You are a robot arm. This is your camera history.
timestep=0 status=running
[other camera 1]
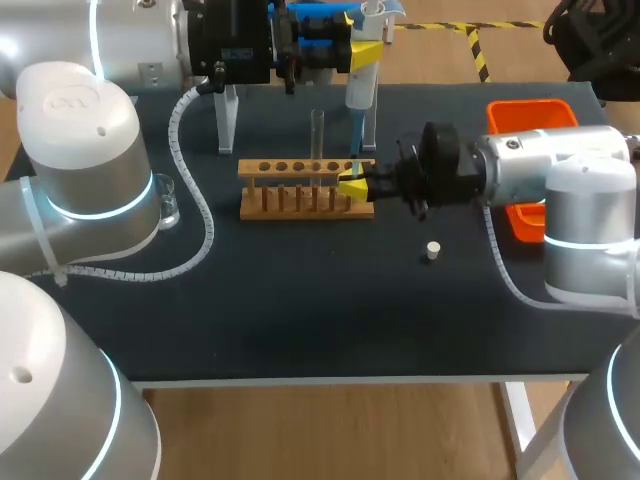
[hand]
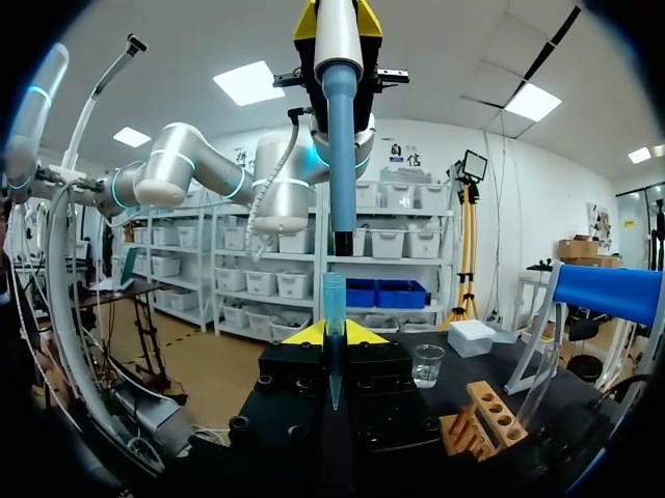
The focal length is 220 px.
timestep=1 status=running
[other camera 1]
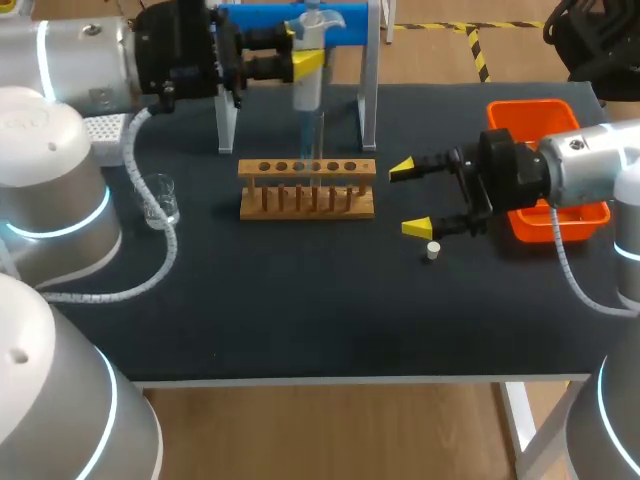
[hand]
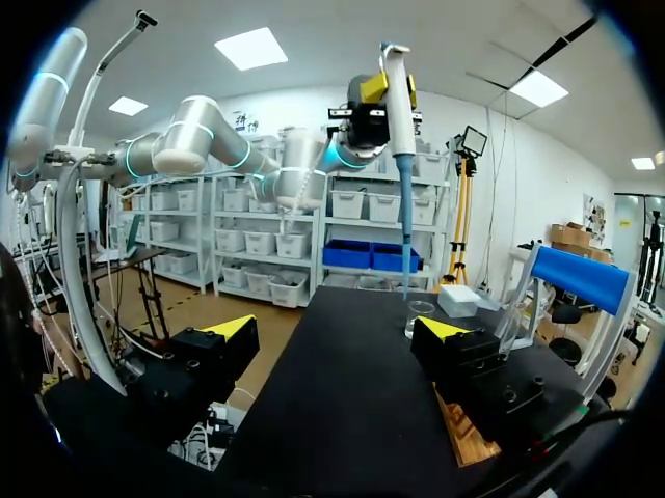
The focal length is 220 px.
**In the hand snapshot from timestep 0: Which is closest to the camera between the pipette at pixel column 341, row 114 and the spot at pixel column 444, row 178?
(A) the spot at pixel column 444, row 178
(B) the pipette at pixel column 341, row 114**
(B) the pipette at pixel column 341, row 114

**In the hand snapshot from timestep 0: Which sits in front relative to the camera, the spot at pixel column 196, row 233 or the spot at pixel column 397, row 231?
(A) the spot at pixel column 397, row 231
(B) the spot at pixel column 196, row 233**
(A) the spot at pixel column 397, row 231

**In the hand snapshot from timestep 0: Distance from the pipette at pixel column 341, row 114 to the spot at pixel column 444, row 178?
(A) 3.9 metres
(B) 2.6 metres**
(B) 2.6 metres

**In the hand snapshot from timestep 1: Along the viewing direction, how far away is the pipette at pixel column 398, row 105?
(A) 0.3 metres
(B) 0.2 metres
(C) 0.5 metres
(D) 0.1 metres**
(B) 0.2 metres

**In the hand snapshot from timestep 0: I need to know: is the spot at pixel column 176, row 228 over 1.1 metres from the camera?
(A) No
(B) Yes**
(B) Yes

